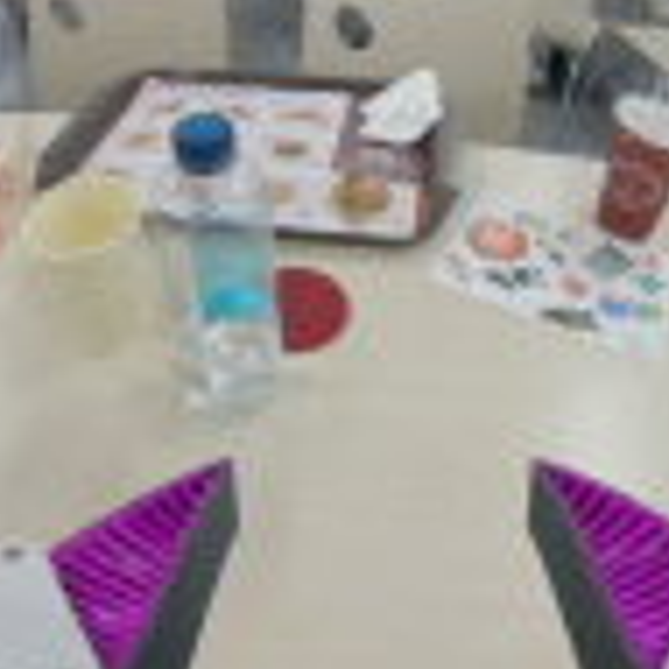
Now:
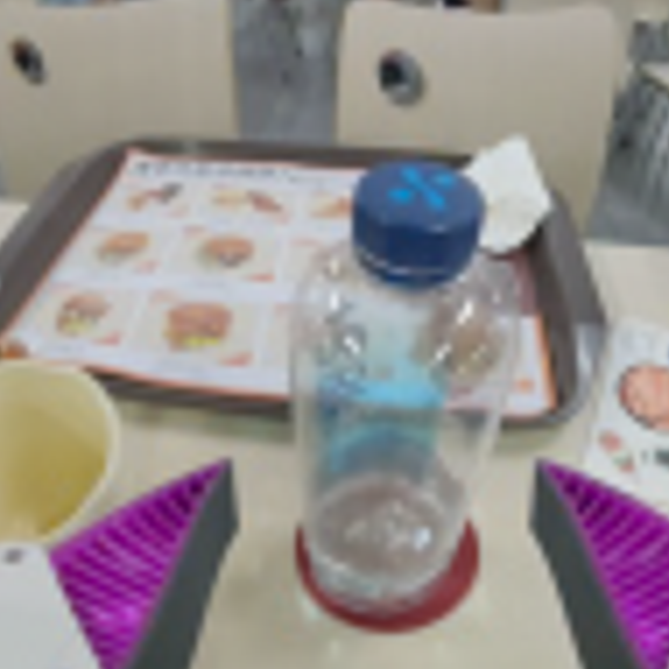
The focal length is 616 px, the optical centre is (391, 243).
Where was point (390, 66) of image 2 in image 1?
[345, 19]
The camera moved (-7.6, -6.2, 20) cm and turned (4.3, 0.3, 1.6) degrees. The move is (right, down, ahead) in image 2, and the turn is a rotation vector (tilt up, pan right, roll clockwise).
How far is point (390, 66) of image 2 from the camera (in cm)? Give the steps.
Match in image 1: (345, 19)
Lens distortion: too large to triangulate
Estimated depth ~ 65.2 cm
